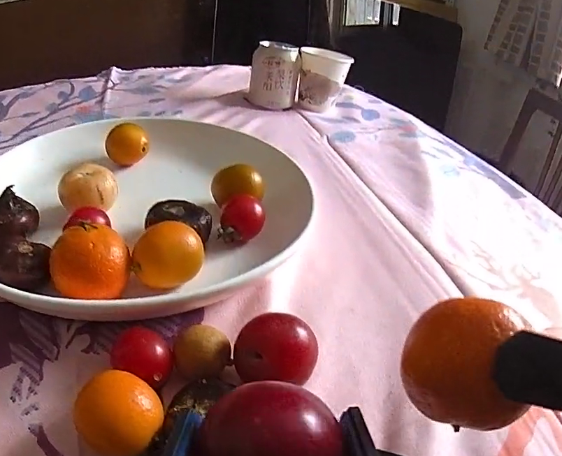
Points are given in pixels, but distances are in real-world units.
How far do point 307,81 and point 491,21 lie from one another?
1.31 m

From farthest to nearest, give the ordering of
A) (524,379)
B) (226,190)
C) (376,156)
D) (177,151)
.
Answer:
(376,156) > (177,151) > (226,190) > (524,379)

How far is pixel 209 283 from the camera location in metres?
0.24

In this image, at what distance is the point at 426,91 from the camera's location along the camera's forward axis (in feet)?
5.08

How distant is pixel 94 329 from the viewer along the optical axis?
0.683 ft

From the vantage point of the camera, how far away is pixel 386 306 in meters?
0.26

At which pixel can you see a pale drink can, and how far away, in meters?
(274,73), 0.554 meters

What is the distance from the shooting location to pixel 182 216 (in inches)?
10.37

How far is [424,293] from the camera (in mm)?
278

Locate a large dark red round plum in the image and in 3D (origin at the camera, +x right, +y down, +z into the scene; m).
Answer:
(267, 452), at (-0.003, 0.051, 0.089)

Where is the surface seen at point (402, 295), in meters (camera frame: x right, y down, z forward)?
(0.081, 0.043, 0.274)

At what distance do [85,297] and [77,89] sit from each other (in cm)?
47.4

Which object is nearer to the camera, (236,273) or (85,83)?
(236,273)

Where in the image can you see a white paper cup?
(324, 77)

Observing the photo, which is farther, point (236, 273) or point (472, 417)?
point (236, 273)

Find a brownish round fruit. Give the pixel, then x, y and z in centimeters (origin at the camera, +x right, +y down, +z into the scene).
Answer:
[202, 351], at (-3.6, 5.5, 18.6)

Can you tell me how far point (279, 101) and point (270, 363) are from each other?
459 mm

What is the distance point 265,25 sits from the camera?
1208 mm

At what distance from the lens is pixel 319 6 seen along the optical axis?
1.25 meters

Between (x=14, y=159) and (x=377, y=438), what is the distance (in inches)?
13.13

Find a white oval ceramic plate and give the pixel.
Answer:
(275, 246)

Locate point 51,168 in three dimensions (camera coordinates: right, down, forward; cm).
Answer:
(-19.3, -5.8, 32.8)
